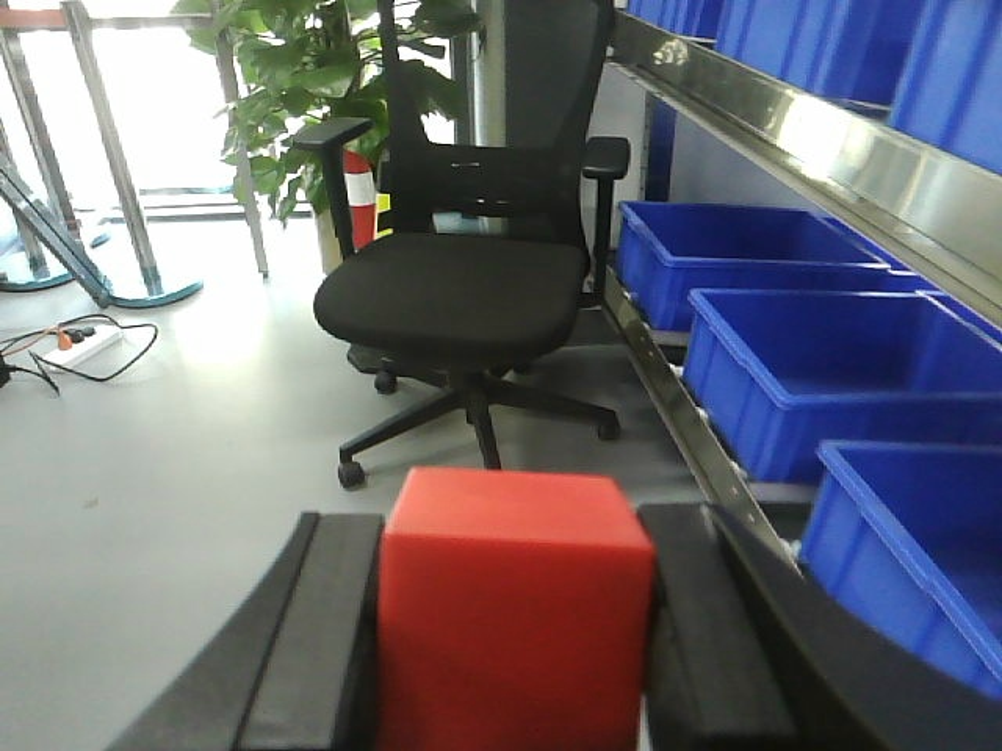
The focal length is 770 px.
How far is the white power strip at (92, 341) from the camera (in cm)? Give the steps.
Physical span ≈ 19.9 cm
Edge pixels: (54, 363), (118, 328)
Span in the image = √((118 - 54)² + (363 - 328)²) = 73 px
Depth = focal length · physical span / span in the image = 770 · 19.9 / 73 = 209.9 cm
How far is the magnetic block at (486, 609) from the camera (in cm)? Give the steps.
Physical span ≈ 3.1 cm
Edge pixels: (378, 609), (648, 609)
Span in the image = 648 - 378 = 270 px
Depth = focal length · physical span / span in the image = 770 · 3.1 / 270 = 8.8 cm
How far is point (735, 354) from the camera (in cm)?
112.3
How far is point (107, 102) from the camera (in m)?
2.17
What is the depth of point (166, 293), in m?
2.40
